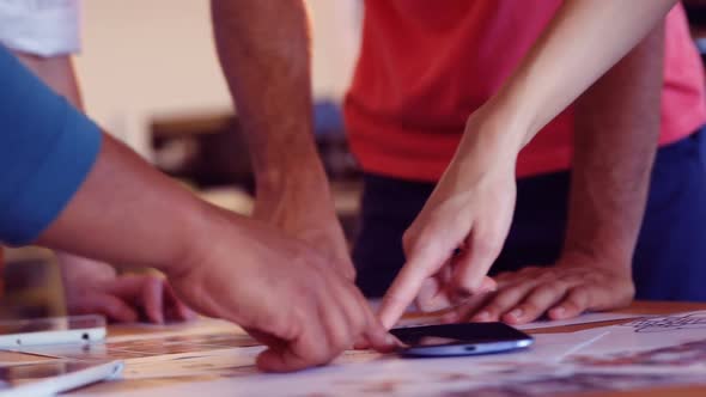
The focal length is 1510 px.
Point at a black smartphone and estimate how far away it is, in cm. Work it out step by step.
Location: (461, 340)
Edge pixels: (390, 333), (533, 339)
Span in the image = sqrt((533 - 390)^2 + (339 - 333)^2) = 143 px
Real span: about 11.0 cm
Depth = focal length * real span / span in the image = 1510 * 11.0 / 143 = 116.2 cm
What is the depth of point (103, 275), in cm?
169.8
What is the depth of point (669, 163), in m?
1.673
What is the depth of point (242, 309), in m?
1.081
